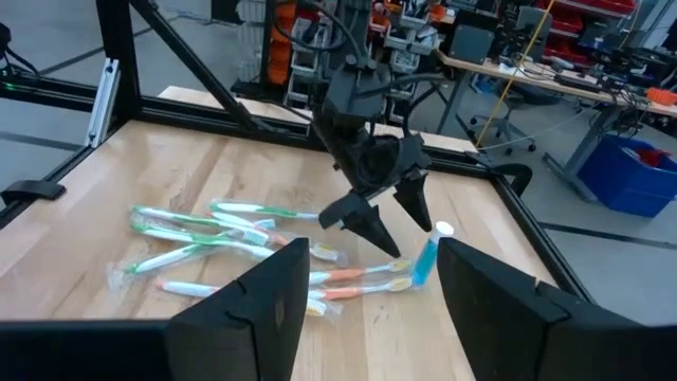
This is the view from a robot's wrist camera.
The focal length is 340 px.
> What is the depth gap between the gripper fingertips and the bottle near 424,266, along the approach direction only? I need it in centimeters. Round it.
about 27 cm
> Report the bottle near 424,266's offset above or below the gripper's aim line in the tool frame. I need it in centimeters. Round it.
18 cm down
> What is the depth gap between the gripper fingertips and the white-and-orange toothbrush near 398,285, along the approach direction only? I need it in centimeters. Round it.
about 27 cm
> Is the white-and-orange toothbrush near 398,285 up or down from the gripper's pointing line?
down
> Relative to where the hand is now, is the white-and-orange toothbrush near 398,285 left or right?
right
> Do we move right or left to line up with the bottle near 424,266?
right
